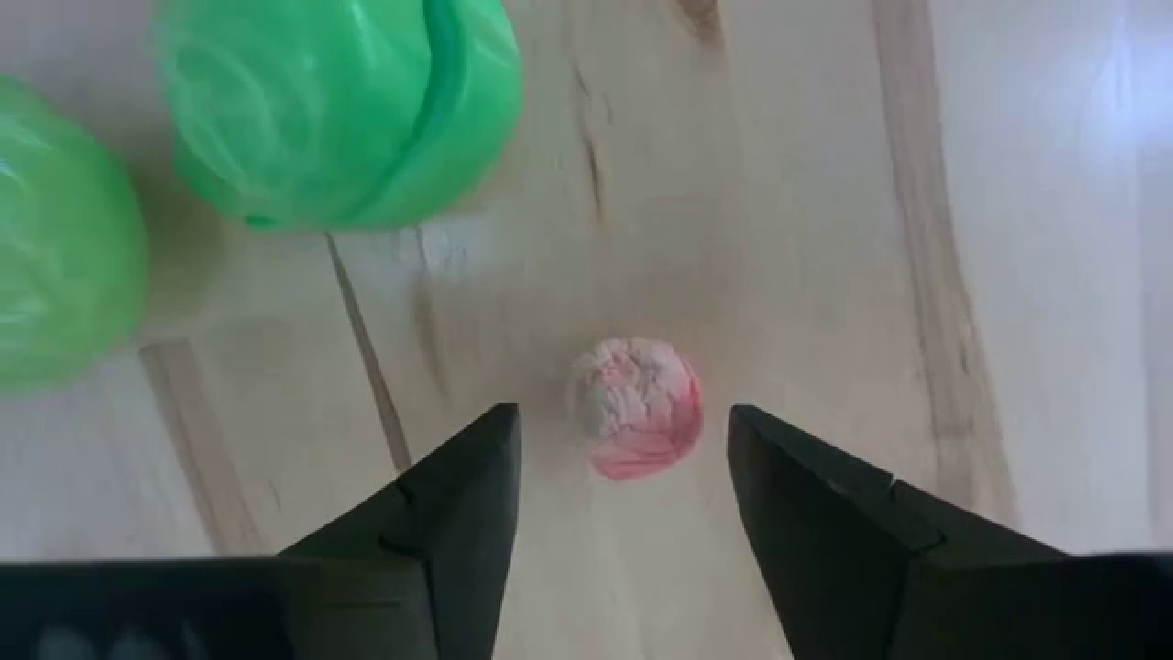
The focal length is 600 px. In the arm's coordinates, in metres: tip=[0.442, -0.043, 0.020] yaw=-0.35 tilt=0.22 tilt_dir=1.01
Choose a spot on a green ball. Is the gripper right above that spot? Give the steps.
Green ball: pixel (70, 220)
Going straight down, the gripper lands at: (627, 400)
Gap right in the image ≈ -0.087 m
Gap up in the image ≈ 0.037 m
Image right, in the arm's axes = (cos(yaw), sin(yaw)) = (cos(-0.35), sin(-0.35)) = (0.939, -0.343)
Image up, in the arm's axes = (-sin(yaw), cos(yaw)) = (0.343, 0.939)
Move = gap right · image right + gap up · image up = -0.087 · (0.939, -0.343) + 0.037 · (0.343, 0.939) = (-0.069, 0.065) m
New position = tip + move = (0.442, -0.043) + (-0.069, 0.065) = (0.373, 0.022) m
Distance to move = √((-0.069)² + 0.065²) = 0.095 m
Lined up (within 0.02 m)? 0.095 ≥ 0.02, so no
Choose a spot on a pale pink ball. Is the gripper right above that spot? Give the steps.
Pale pink ball: pixel (633, 378)
Going straight down, the gripper lands at: (627, 400)
Gap right in the image ≈ 0.002 m
Gap up in the image ≈ 0.004 m
Image right, in the arm's axes = (cos(yaw), sin(yaw)) = (cos(-0.35), sin(-0.35)) = (0.939, -0.343)
Image up, in the arm's axes = (-sin(yaw), cos(yaw)) = (0.343, 0.939)
Move = gap right · image right + gap up · image up = 0.002 · (0.939, -0.343) + 0.004 · (0.343, 0.939) = (0.003, 0.003) m
New position = tip + move = (0.442, -0.043) + (0.003, 0.003) = (0.445, -0.040) m
Distance to move = √(0.003² + 0.003²) = 0.004 m
Lined up (within 0.02 m)? 0.004 < 0.02, so yes
